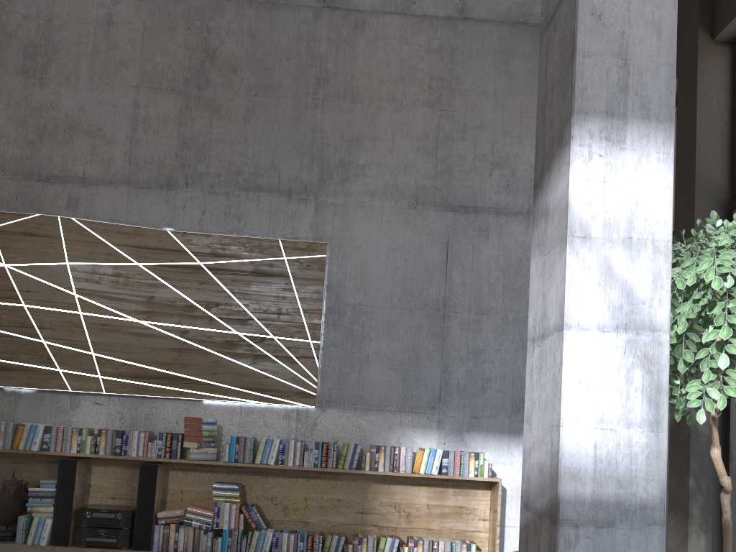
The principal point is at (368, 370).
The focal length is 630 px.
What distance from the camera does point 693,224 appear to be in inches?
185

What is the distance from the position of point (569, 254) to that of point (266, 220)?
13.0 feet

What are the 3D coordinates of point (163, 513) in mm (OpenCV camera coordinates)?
(-1724, 1202, 5314)

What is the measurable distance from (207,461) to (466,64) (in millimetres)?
4413

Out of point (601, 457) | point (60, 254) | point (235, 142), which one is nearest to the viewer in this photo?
point (601, 457)

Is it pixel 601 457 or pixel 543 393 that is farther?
pixel 543 393

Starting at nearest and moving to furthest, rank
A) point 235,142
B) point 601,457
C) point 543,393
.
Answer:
1. point 601,457
2. point 543,393
3. point 235,142

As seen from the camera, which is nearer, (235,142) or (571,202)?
(571,202)

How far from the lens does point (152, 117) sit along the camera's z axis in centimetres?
587

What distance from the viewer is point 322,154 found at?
19.4ft

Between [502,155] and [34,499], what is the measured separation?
5.17 m

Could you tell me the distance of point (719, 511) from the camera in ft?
14.8

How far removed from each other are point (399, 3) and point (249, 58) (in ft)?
4.91

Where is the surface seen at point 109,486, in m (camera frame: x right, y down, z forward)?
(-2.28, 1.03, 5.57)

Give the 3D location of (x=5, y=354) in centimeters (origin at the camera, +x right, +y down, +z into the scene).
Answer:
(-315, -14, 548)

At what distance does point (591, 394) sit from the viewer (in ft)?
7.74

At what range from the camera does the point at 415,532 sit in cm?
564

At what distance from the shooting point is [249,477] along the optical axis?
18.5 feet

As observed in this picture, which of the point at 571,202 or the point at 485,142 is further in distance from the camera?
the point at 485,142

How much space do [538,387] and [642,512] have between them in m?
0.63

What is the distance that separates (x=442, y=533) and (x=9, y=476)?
3857 millimetres

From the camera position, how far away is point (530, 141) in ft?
19.6

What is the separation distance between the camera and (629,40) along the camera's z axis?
248 cm
